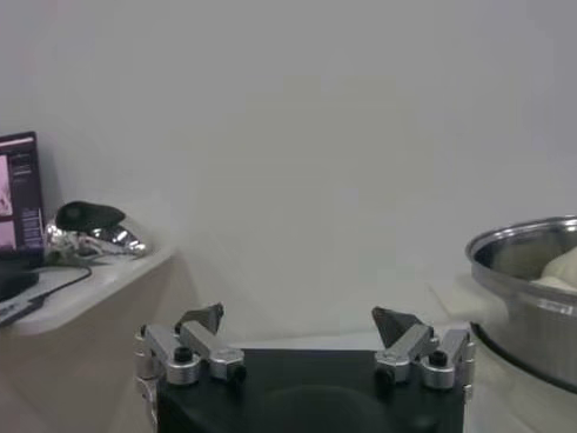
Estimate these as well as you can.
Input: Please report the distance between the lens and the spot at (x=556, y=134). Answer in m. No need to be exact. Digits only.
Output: 0.66
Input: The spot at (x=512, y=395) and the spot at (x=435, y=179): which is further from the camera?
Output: spot at (x=435, y=179)
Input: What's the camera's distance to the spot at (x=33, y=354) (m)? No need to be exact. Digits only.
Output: 0.82
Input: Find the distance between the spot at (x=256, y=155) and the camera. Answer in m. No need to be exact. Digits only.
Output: 0.73
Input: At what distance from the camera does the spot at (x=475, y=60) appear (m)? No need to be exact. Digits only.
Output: 0.67
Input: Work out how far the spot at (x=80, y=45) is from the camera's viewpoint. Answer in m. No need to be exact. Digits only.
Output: 0.75
